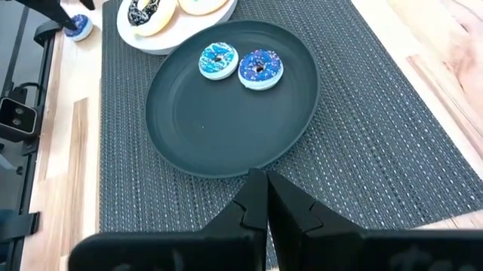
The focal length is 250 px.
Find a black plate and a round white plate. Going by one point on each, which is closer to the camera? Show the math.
Black plate: at (223, 127), depth ≈ 26.8 cm
Round white plate: at (185, 25), depth ≈ 35.4 cm
Comparison: 26.8 < 35.4
Closer to the camera: black plate
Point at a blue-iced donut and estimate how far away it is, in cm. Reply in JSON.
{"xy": [219, 59], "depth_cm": 29.6}
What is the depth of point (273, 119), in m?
0.254
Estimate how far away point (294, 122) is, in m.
0.243
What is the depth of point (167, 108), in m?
0.293
